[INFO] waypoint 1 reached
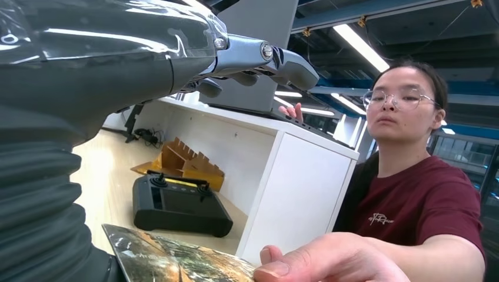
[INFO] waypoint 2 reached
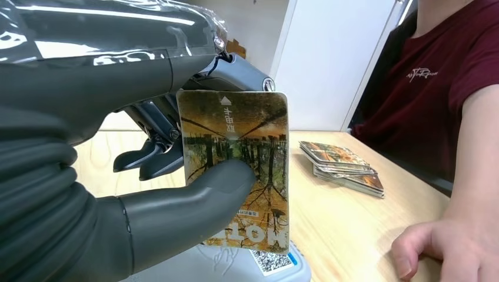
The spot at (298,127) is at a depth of 43 cm.
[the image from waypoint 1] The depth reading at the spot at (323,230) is 48 cm.
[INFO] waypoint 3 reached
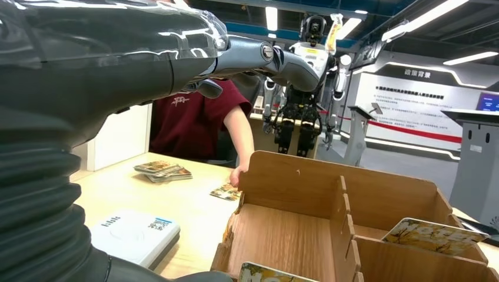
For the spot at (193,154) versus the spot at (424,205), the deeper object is the spot at (193,154).
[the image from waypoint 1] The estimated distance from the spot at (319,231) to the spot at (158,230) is 29 cm.
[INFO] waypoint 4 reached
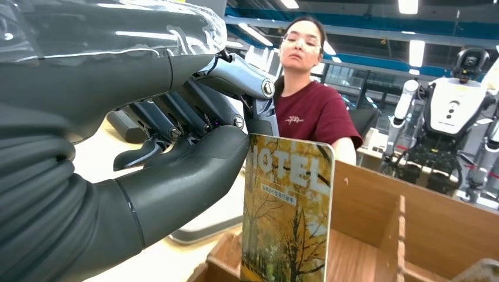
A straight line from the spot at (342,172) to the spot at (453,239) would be 11 cm long.
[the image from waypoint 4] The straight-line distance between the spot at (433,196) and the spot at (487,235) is 5 cm.
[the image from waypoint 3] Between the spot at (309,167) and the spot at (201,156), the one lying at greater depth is the spot at (201,156).
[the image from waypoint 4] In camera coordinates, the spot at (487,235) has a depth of 21 cm.
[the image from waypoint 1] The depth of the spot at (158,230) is 43 cm.
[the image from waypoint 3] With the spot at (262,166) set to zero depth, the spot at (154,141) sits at 63 cm.
